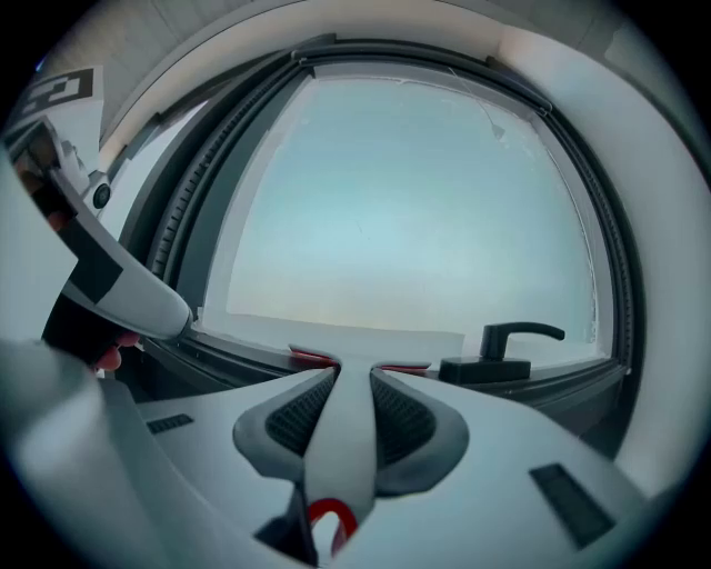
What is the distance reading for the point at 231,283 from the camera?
0.675 ft

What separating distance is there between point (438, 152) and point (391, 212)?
0.559 feet

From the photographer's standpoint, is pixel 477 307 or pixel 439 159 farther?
pixel 439 159

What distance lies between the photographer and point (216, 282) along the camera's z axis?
0.21 metres

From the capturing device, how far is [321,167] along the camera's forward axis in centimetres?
23.3

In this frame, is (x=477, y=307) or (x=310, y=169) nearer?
(x=477, y=307)

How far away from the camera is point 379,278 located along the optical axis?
0.20m

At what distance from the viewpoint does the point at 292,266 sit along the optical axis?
0.21m

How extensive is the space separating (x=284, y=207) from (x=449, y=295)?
25.5 centimetres

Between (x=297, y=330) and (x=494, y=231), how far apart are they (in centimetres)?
30.9

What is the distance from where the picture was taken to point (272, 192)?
9.03 inches

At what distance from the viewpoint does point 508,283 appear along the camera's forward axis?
187 mm

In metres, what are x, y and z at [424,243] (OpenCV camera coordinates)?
(0.091, -0.058, 0.202)

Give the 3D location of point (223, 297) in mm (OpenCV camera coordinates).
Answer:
(-184, 11, 203)

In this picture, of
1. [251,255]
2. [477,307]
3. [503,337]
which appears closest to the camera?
[503,337]

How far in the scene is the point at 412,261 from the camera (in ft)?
0.65

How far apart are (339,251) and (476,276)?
0.592ft

